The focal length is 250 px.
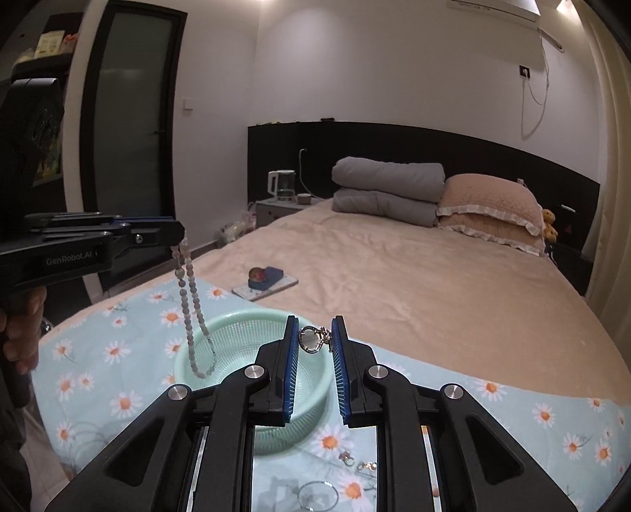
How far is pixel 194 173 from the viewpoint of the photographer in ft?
5.659

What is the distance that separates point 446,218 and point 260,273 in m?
1.114

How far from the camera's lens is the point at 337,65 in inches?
62.32

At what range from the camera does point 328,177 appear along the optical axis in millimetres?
1872

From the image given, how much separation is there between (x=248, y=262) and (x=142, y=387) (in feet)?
1.651

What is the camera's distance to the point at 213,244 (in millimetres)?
2072

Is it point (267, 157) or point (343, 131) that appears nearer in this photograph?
point (343, 131)

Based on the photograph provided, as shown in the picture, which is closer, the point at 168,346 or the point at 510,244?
the point at 168,346

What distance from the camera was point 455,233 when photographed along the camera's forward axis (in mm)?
1197

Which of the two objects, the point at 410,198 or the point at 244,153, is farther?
the point at 244,153

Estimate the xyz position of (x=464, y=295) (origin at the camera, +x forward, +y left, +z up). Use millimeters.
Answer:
(599, -409, -105)

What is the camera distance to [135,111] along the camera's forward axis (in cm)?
111.4

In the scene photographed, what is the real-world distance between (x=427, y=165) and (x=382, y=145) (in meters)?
0.456

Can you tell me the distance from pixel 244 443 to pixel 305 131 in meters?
2.089

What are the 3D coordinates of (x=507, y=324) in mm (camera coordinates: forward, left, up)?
(466, -473, -163)

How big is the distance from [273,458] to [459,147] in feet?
5.934

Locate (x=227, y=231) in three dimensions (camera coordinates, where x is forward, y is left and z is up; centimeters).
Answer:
(203.0, 73.9, 20.9)

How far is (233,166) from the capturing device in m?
2.061

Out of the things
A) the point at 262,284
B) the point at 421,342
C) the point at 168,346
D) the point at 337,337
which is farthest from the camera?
the point at 262,284

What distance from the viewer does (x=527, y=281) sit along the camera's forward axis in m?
0.681

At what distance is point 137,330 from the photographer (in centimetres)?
40.3

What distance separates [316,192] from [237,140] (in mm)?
891

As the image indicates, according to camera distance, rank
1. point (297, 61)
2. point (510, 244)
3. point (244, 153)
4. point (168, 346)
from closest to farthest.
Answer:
point (168, 346) → point (510, 244) → point (297, 61) → point (244, 153)
